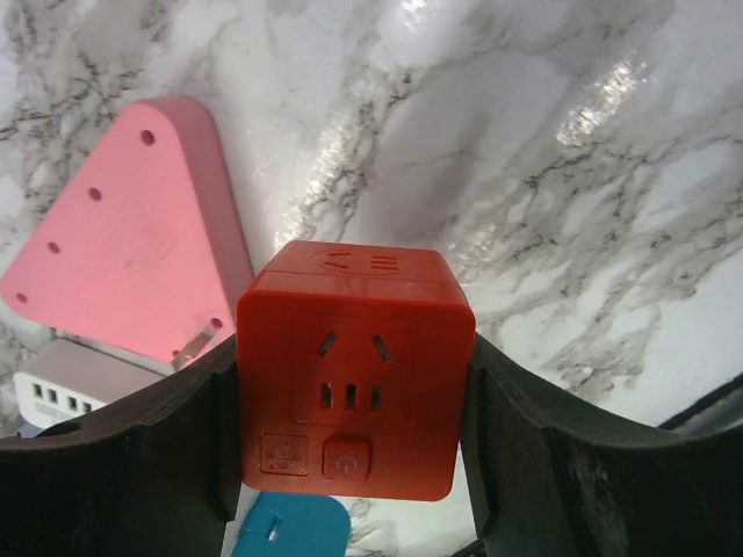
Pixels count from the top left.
If a lamp at the camera lit two equally pale objects, which would get more light, the red cube plug or the pink charger? The red cube plug
To touch the red cube plug and then the pink charger, should the gripper travel to the right or left? Left
Should an alarm that triggers when the white power strip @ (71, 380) is left of the gripper in the camera view stay silent? No
Would it be accurate to say the red cube plug is farther from the camera than the pink charger? No
To set a sponge in the opposite half of the image from the pink charger, should the robot put it in the right or left half? Right
Relative to the white power strip, which way, left or right in the camera view, is the gripper's sideways misalignment? Right
